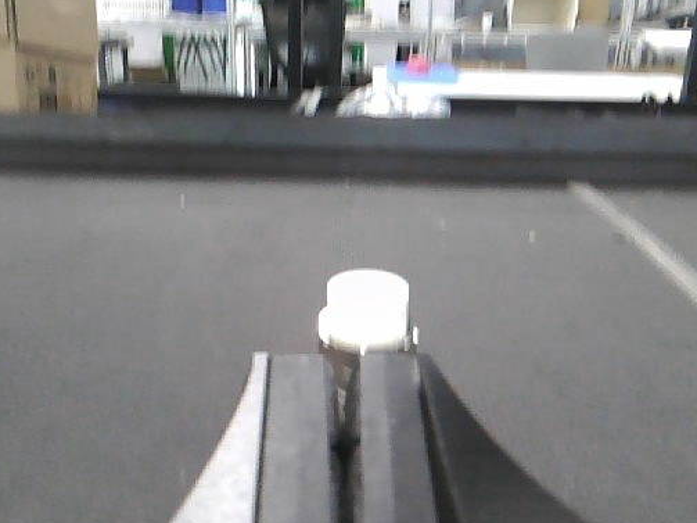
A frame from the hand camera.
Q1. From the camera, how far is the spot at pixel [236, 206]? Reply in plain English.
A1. The range from the camera to the spot at pixel [236, 206] is 31.4 in.

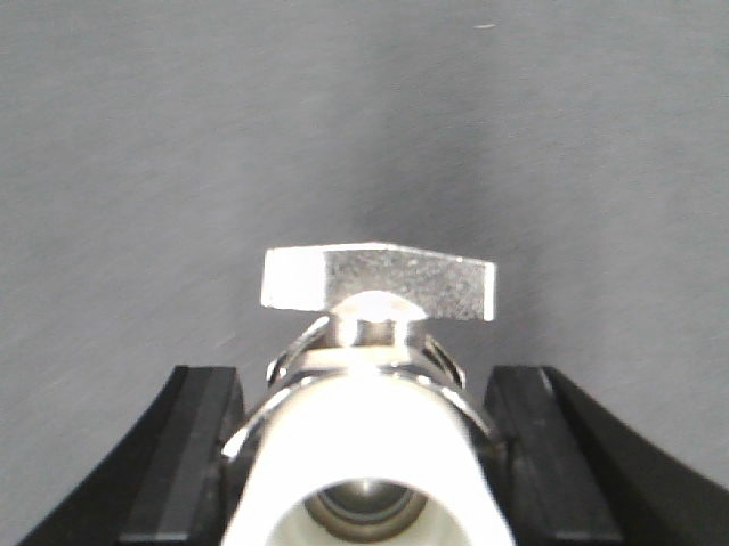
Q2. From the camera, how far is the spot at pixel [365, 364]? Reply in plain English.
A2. The range from the camera to the spot at pixel [365, 364] is 4.3 in.

